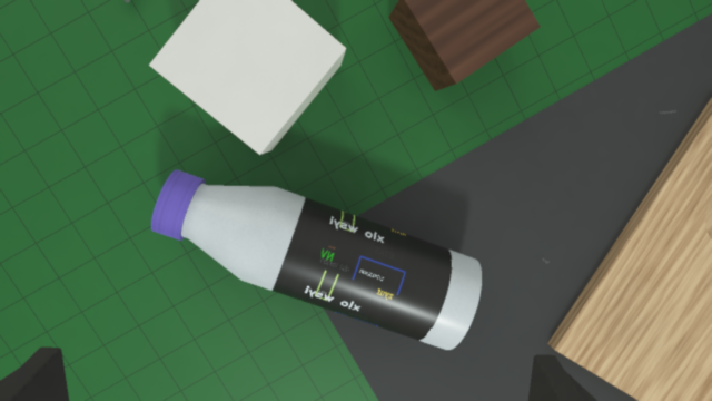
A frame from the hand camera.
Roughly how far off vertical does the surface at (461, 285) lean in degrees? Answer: 58
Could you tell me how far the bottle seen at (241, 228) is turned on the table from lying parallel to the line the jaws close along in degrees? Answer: 19
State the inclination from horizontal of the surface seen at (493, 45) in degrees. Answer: 0
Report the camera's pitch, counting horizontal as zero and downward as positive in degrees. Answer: 82
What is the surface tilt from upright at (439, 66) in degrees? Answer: 1
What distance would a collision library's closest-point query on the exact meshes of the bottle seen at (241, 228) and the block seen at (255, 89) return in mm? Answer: 15
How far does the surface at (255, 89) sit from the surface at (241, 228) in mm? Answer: 59
